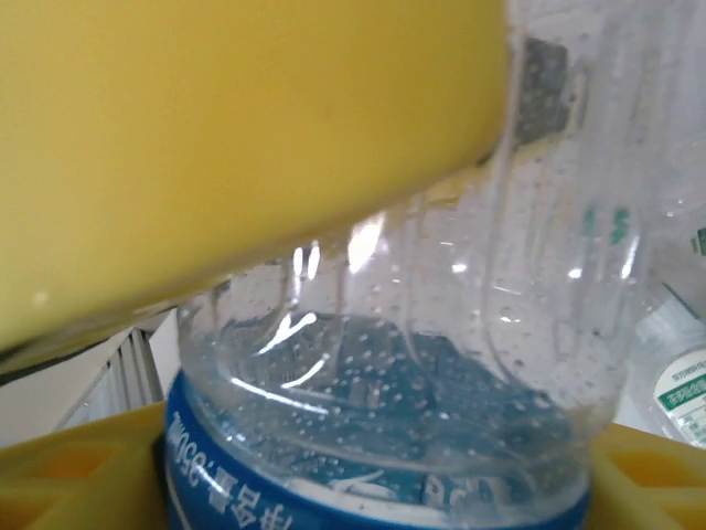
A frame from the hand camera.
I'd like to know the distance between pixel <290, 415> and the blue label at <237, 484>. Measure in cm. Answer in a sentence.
The blue label at <237, 484> lies at a distance from pixel <290, 415> of about 1.3 cm.
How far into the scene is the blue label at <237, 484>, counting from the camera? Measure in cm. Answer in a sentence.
From where the picture was taken, the blue label at <237, 484> is about 6.4 cm away.
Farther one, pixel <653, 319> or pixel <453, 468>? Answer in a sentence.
Seen from the camera, of pixel <653, 319> and pixel <453, 468> the further one is pixel <653, 319>.
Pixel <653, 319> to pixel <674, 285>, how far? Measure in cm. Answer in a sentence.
A string stretched from pixel <653, 319> to pixel <674, 285> would measure 2.8 cm.
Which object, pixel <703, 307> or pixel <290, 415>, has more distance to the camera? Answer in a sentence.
Ranking pixel <703, 307> and pixel <290, 415> by depth, the farther comes out as pixel <703, 307>.
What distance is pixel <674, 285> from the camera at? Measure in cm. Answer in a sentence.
The distance between the lens and pixel <674, 285> is 23.8 cm.
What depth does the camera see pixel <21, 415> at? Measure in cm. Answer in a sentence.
The camera sees pixel <21, 415> at a depth of 67.8 cm.
